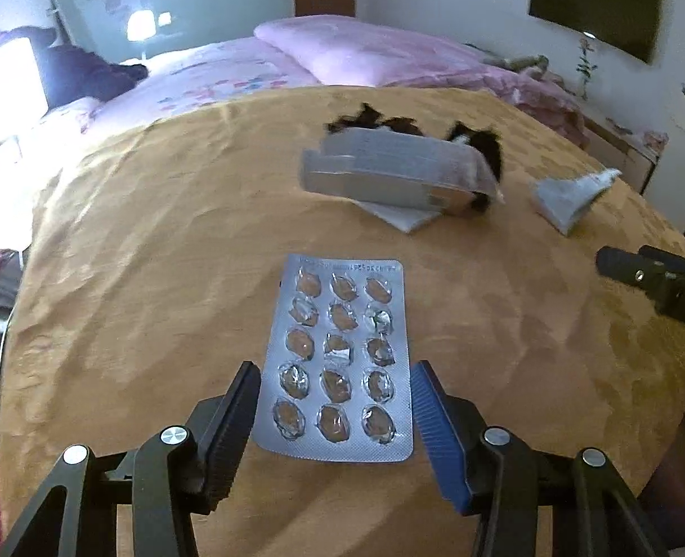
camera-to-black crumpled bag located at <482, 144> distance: 21.0 cm
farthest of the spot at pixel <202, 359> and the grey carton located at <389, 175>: the grey carton located at <389, 175>
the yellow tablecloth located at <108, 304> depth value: 15.6 cm
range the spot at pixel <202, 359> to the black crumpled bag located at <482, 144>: 21.3 cm
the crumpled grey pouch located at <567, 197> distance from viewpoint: 21.8 cm
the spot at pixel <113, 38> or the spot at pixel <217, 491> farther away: the spot at pixel <113, 38>
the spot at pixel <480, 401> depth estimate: 13.5 cm
